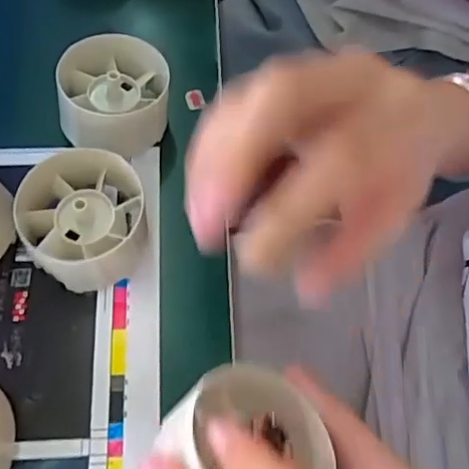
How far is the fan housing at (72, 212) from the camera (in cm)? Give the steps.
Opposite edges: (80, 148), (80, 294)
True size: about 6.3 cm
Apparent size = 294 - 148 = 146 px
Focal length: about 580 px
Depth = focal length * true size / apparent size = 580 * 6.3 / 146 = 25.0 cm
